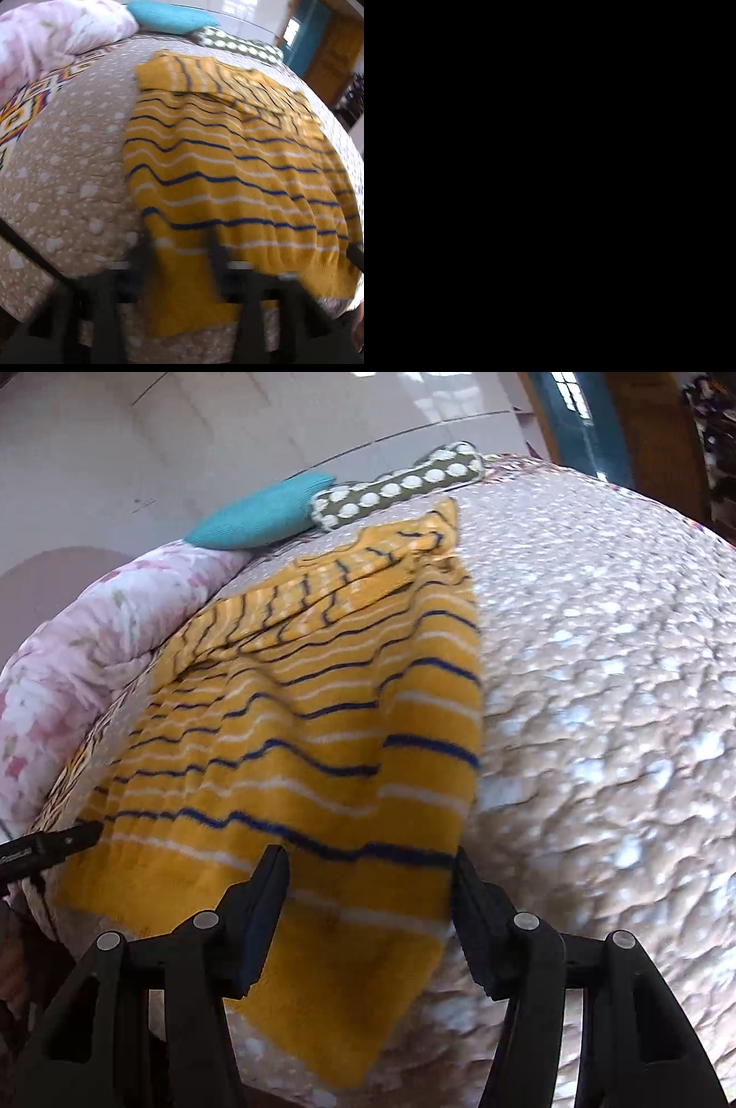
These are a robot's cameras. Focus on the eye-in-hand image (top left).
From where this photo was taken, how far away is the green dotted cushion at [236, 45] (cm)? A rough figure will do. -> About 54 cm.
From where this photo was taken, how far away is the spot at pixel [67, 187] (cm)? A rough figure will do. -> About 13 cm.
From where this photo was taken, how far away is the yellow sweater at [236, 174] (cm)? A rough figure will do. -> About 16 cm.
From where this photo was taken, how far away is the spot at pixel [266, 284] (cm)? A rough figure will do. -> About 6 cm.
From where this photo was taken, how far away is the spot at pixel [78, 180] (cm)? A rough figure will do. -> About 14 cm.
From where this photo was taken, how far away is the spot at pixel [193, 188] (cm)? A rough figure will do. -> About 14 cm.
